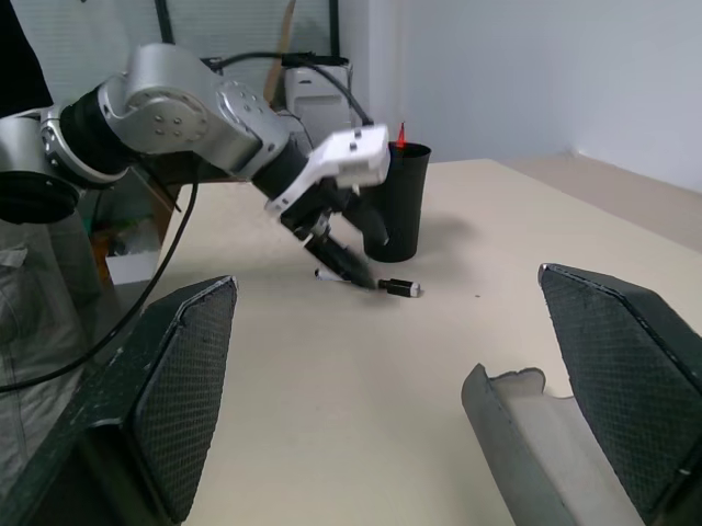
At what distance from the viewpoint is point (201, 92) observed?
30.0 centimetres

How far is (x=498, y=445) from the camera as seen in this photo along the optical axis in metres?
0.24

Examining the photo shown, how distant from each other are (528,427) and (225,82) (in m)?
0.32

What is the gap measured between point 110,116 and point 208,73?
2.99 inches

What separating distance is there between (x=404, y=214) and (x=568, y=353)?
1.198 feet

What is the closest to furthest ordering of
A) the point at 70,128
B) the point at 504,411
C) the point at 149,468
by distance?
the point at 149,468, the point at 504,411, the point at 70,128

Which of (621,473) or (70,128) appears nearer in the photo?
(621,473)

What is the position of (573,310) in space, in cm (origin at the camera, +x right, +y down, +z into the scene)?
(4.6, 1.0, 8.8)

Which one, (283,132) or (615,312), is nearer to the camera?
(615,312)

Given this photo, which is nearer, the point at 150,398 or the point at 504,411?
the point at 150,398

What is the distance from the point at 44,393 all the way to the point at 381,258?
2.522 ft

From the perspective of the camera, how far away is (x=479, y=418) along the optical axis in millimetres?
263

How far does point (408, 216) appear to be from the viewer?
0.45 metres

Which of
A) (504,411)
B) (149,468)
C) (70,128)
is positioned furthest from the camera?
(70,128)

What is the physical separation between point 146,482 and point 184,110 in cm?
28.3

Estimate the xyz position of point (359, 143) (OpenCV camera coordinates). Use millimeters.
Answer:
(8, -92, 334)

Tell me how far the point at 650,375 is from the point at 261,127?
0.31 m

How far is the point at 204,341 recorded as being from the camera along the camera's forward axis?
0.08m

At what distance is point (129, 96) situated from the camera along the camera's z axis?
11.07 inches

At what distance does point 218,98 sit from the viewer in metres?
0.32

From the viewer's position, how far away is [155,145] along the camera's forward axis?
310mm

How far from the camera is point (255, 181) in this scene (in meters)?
0.35

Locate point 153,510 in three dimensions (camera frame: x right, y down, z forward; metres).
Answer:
(-0.029, 0.036, 0.062)
